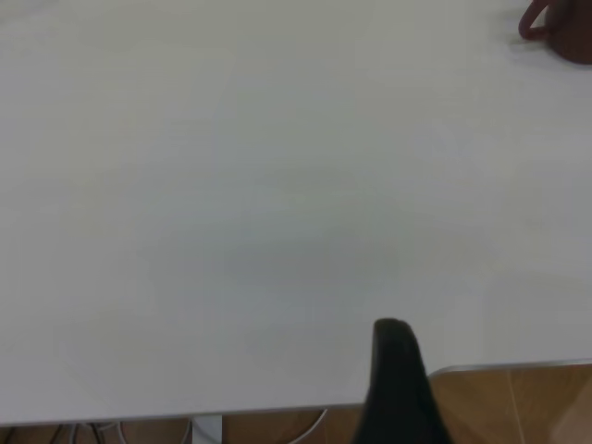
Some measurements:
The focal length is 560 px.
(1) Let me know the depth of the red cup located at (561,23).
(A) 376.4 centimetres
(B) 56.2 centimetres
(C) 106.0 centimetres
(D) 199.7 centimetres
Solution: B
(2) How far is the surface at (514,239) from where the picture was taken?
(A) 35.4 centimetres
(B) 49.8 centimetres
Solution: B
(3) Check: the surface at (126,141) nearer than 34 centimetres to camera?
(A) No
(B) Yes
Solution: A
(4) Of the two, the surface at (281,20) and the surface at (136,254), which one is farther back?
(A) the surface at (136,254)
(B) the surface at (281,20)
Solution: B
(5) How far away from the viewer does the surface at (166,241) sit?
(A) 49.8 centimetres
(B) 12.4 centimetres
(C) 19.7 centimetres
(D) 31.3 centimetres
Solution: A
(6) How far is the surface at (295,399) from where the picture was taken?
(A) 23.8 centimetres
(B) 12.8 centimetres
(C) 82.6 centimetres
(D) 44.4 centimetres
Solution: D
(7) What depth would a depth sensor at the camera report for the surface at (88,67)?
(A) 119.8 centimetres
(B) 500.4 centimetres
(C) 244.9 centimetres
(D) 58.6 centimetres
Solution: D
